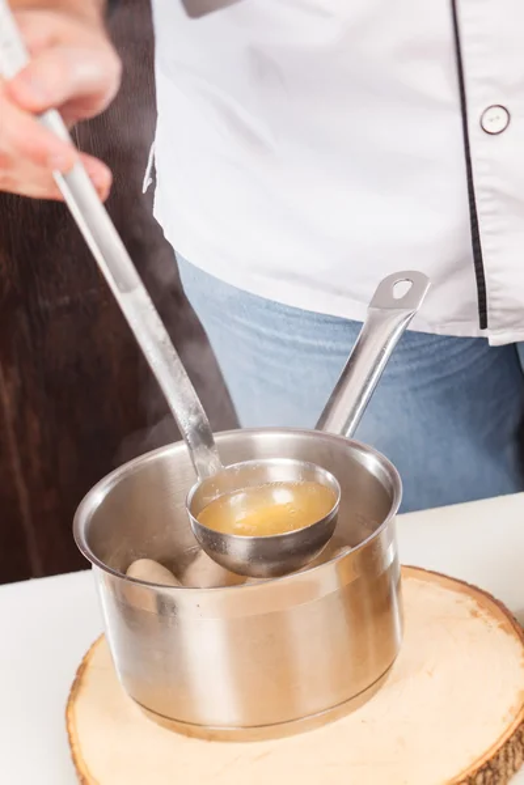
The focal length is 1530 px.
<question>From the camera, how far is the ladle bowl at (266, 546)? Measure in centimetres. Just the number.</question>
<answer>79.3</answer>
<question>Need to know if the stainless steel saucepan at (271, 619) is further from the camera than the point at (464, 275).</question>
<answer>no</answer>
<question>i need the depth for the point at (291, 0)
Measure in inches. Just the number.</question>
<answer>38.4</answer>
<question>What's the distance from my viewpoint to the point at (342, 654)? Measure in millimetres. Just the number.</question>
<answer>753</answer>
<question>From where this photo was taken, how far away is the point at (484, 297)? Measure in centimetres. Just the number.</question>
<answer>105.5</answer>
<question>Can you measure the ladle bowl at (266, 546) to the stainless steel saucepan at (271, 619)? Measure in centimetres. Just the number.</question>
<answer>7.0</answer>
